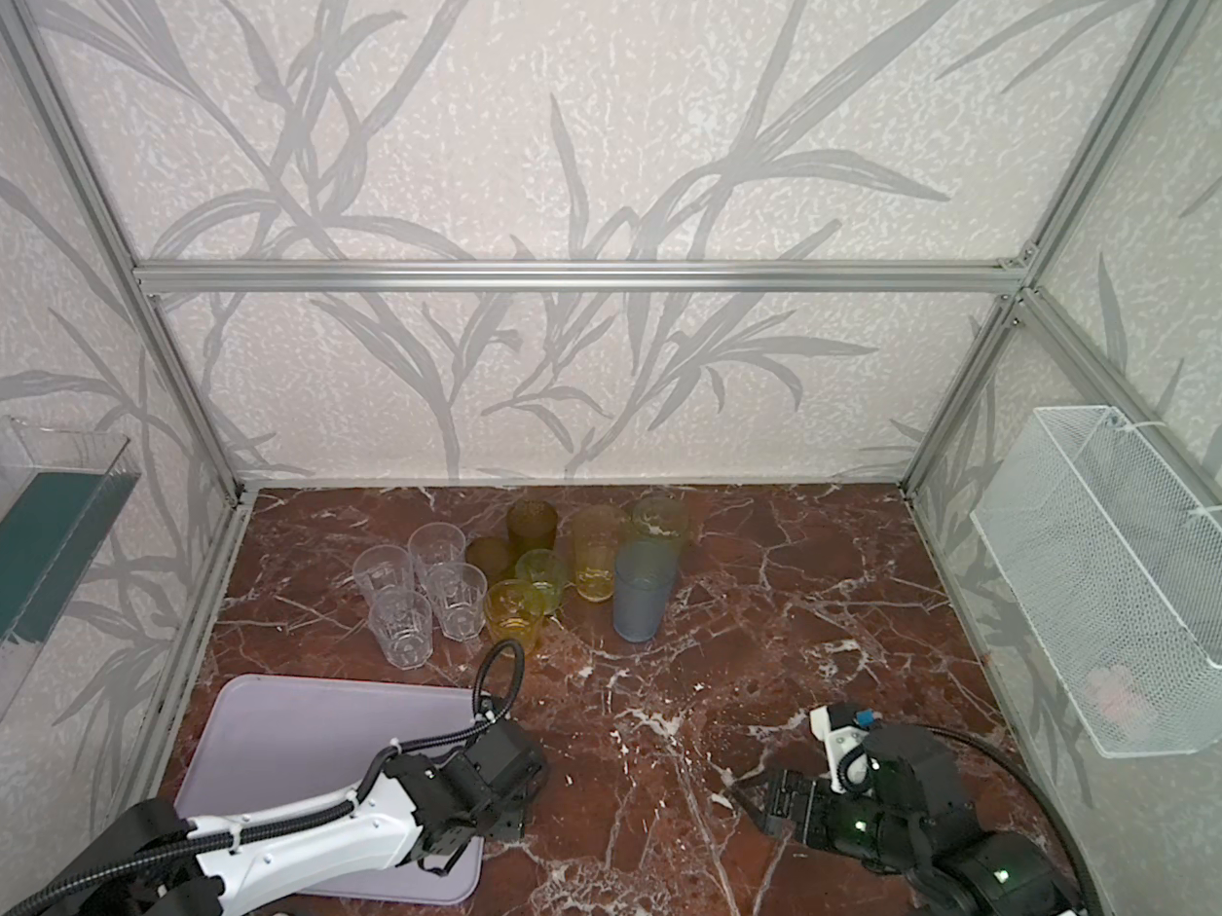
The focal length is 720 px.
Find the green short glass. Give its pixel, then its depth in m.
(542, 572), 1.063 m
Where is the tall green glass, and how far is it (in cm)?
(663, 513), 122.6 cm
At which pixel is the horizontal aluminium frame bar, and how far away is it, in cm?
(160, 280), 96.2 cm
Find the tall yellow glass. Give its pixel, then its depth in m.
(595, 546), 1.014 m
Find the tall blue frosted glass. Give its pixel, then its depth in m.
(644, 585), 1.000 m
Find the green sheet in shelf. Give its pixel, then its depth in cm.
(36, 568), 64.8 cm
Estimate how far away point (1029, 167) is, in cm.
88.3
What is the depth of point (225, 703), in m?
0.976
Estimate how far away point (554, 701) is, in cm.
98.1
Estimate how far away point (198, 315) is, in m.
1.028
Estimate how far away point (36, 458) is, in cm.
80.6
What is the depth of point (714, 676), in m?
1.011
